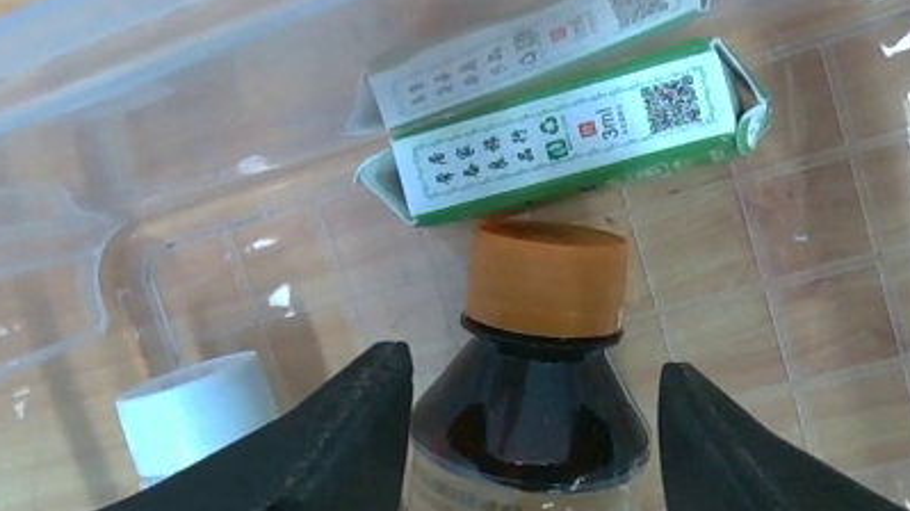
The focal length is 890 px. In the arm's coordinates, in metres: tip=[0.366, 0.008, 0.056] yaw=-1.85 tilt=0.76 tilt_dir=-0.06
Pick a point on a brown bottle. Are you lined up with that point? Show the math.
Brown bottle: at (530, 436)
Spot straight below the gripper: (533, 372)
Offset right in the picture ≈ 0.001 m
Offset up in the picture ≈ -0.009 m
Picture right, in the arm's axes = (cos(yaw), sin(yaw)) = (cos(-1.85), sin(-1.85)) = (-0.276, -0.961)
Picture up, in the arm's axes = (-sin(yaw), cos(yaw)) = (0.961, -0.276)
Move = offset right × picture right + offset up × picture up = 0.001 × (-0.276, -0.961) + (-0.009) × (0.961, -0.276) = (-0.009, 0.002) m
Goal = tip + move = (0.366, 0.008) + (-0.009, 0.002) = (0.357, 0.010) m
Length of the move = √((-0.009)² + 0.002²) = 0.009 m
Lined up (within 0.02 m)? 0.009 < 0.02, so yes
